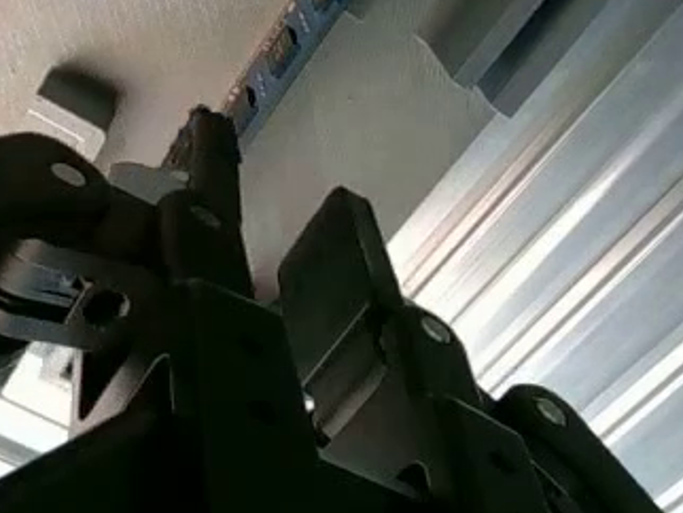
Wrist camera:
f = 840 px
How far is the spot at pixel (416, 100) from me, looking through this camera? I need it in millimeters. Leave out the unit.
193

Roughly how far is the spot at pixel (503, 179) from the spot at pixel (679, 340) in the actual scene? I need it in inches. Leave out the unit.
2.9

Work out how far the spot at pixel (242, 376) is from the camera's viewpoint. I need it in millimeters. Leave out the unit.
90

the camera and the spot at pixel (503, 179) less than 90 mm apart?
no

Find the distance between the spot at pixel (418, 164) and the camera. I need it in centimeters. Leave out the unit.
20.2

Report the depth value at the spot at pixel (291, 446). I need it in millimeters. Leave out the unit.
84

